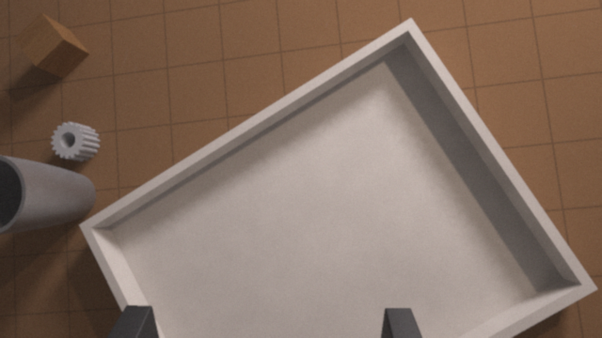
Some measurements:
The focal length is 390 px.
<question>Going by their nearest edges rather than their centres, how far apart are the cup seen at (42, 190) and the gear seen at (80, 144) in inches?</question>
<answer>0.3</answer>
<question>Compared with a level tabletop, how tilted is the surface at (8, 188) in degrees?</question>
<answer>85</answer>
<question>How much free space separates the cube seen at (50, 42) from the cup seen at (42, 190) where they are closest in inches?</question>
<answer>3.2</answer>
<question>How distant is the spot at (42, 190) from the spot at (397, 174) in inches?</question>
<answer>10.0</answer>
